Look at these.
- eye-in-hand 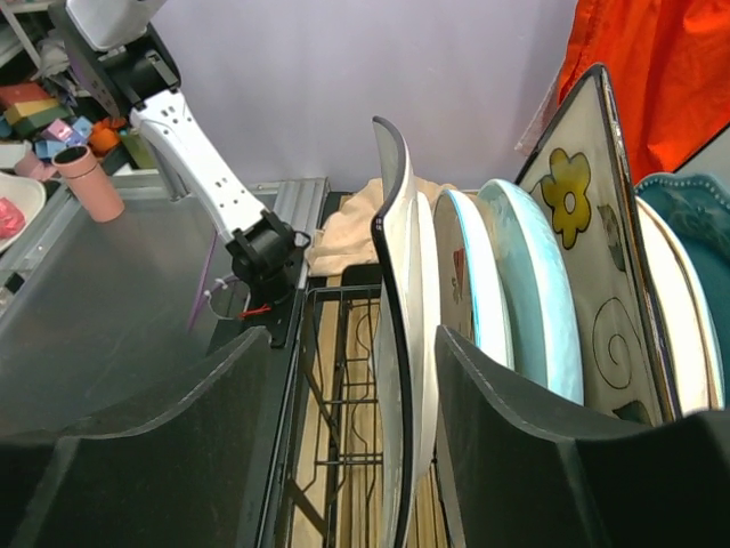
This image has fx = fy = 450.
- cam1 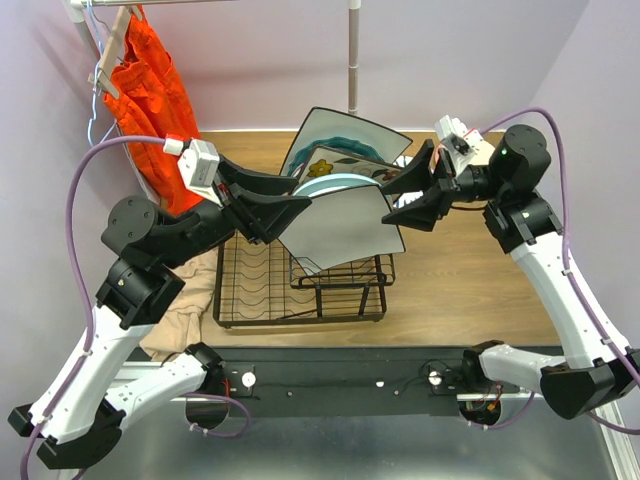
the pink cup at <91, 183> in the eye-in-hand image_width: 7 centimeters
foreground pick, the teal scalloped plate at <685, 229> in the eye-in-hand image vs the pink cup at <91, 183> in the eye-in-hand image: the teal scalloped plate
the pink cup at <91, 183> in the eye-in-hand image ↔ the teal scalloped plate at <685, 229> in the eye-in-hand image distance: 90 centimeters
